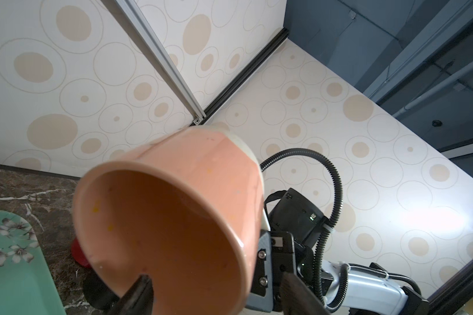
| measured fingertip distance to the green tray @ 1,305 (centimeters) | 35.9 |
